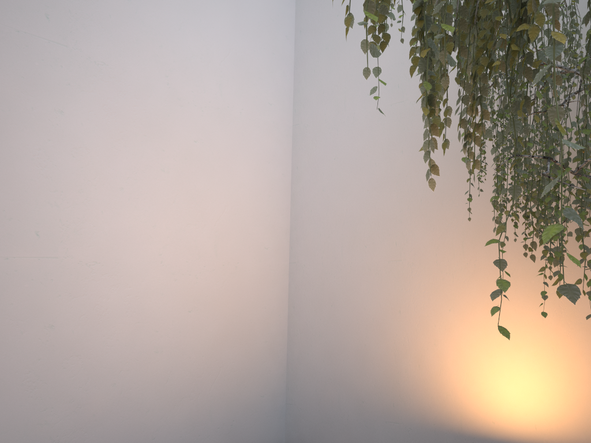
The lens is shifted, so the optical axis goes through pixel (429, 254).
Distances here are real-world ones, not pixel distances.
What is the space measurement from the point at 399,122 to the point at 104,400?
1.92m

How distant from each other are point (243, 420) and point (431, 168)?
2.38 metres

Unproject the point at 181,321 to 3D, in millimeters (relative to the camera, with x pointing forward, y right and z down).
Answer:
(2438, -1253, 335)

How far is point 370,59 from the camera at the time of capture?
2.81 meters

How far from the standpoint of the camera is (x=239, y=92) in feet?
9.02

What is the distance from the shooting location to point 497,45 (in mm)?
817

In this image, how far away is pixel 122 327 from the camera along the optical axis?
2190mm

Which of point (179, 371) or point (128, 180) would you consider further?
point (179, 371)

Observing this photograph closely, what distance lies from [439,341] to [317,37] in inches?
79.9

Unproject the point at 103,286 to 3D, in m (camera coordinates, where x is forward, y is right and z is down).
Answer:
(2.13, -1.44, 0.14)

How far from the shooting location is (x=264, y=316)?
2.89 meters

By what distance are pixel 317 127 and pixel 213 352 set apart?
1437mm

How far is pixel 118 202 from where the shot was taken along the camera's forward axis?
7.16ft

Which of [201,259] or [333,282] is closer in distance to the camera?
[201,259]

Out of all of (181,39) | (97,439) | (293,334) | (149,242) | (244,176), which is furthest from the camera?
(293,334)

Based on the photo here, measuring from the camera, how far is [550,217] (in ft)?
5.74

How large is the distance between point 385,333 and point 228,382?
35.3 inches

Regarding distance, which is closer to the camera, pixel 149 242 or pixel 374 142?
pixel 149 242

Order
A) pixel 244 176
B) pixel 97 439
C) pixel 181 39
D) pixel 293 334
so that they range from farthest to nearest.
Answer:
pixel 293 334 → pixel 244 176 → pixel 181 39 → pixel 97 439

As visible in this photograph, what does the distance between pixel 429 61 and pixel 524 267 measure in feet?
5.04

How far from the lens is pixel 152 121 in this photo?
2.32 meters

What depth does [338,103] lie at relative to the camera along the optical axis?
291cm

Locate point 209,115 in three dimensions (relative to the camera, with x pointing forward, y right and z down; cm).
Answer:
(258, -120, -74)
